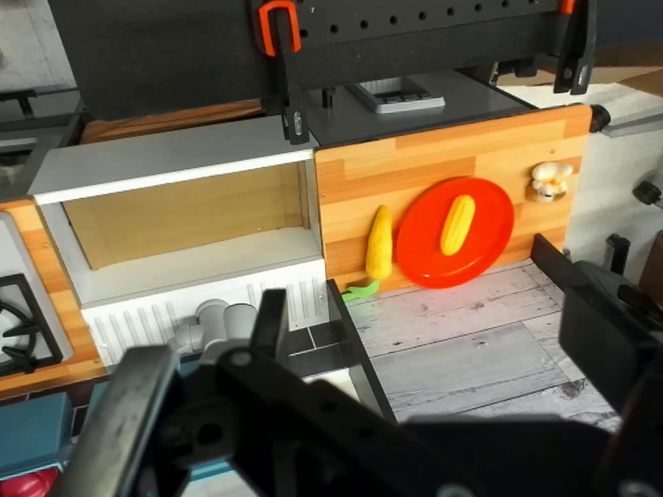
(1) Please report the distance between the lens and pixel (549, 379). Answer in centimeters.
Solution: approx. 69.8 centimeters
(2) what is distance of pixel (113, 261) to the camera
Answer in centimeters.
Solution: approx. 77.0 centimeters
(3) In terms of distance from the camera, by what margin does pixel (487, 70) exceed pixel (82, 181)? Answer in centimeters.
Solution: approx. 23.3 centimeters
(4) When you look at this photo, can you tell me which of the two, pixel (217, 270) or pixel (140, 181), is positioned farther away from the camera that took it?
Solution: pixel (217, 270)
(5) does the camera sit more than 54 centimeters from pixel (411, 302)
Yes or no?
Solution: yes
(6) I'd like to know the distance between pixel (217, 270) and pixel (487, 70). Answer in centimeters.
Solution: approx. 57.9 centimeters
